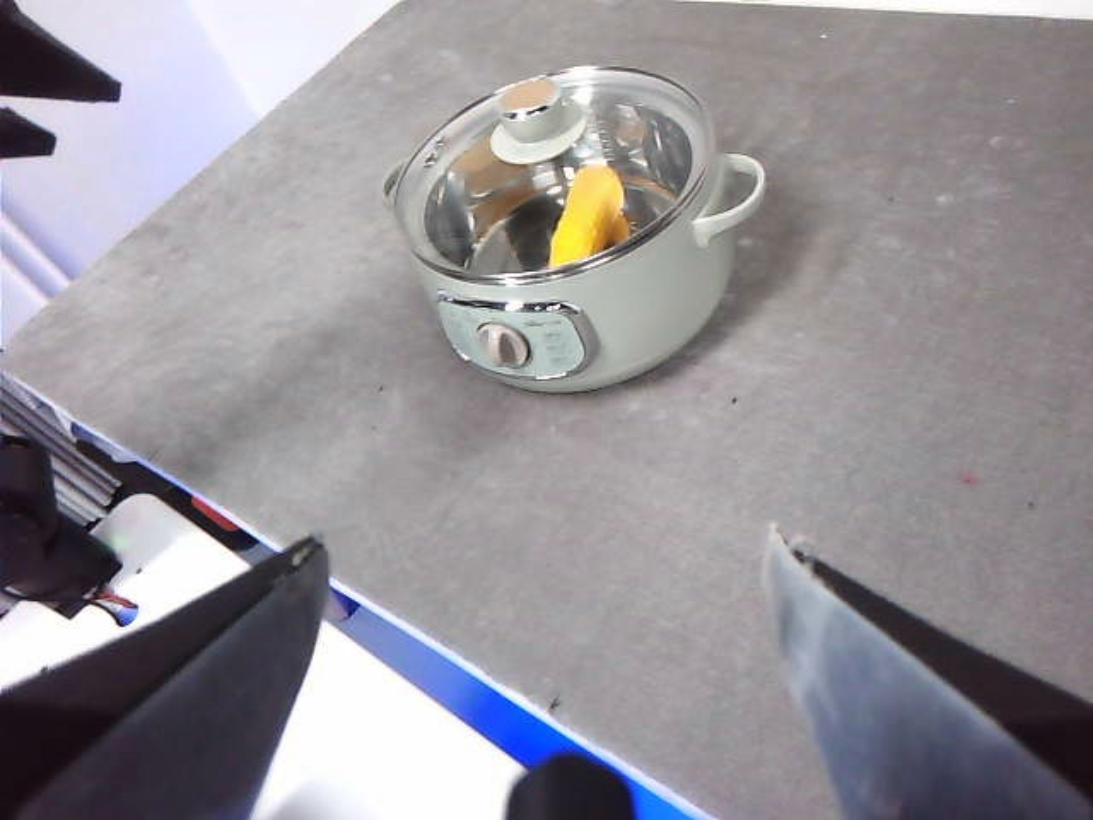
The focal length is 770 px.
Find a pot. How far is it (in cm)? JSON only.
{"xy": [475, 197], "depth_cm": 63.2}
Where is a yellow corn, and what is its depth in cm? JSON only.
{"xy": [593, 222], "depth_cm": 59.1}
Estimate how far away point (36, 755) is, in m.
0.07
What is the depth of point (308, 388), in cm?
67.7
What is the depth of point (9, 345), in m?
0.83
